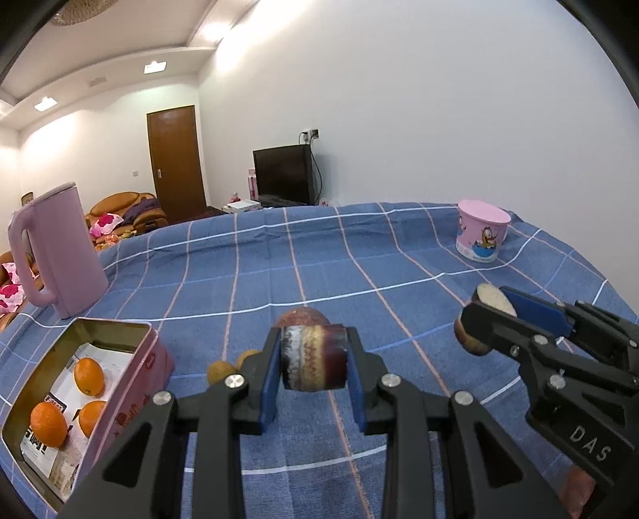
Please tell me the depth of the surface at <253, 112> as seen from the camera. (in cm)
Answer:
202.9
depth of the surface at <203, 339>
(in cm)
Answer:
23.2
I want the one farther from the camera, the surface at <225, 442> or the surface at <365, 179>.
Answer:
surface at <365, 179>
How far is the surface at <203, 339> from the surface at <365, 179>, in cm?
Answer:
136.7
Depth to the surface at <484, 113>, please. (in cm)
Answer:
66.4
What's the distance from my viewpoint to the surface at <374, 76>, in cm?
Answer:
98.7
distance from the surface at <484, 113> to the surface at <253, 112>, in cm?
Answer:
211.8
What distance separates the surface at <127, 274> from the camera, in cm?
Answer:
36.5
